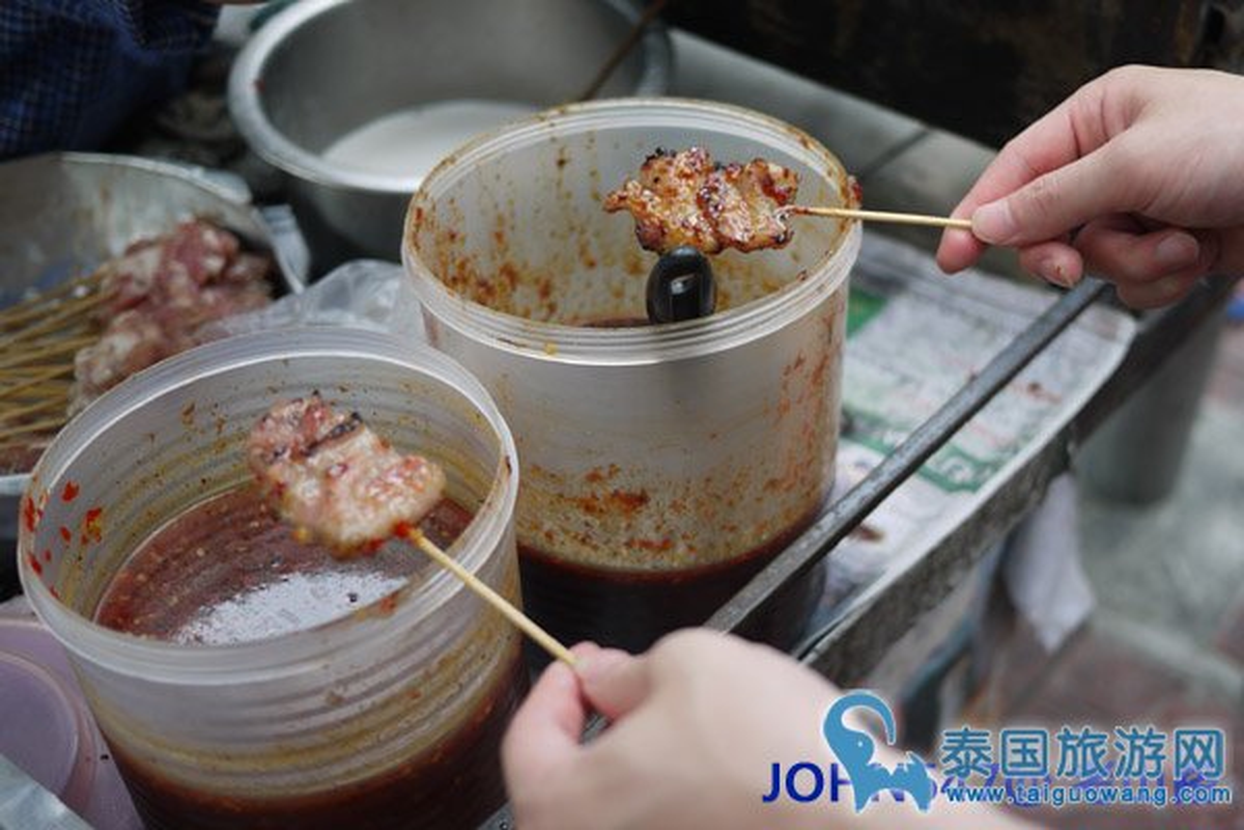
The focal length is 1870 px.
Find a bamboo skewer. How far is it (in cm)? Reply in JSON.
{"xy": [880, 216], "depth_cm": 66.2}
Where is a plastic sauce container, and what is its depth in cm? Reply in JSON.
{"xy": [631, 395], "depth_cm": 65.2}
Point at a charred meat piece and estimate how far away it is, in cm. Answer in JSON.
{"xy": [338, 476], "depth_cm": 61.6}
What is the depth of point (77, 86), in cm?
91.0
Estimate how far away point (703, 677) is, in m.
0.531
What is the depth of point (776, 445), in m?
0.687
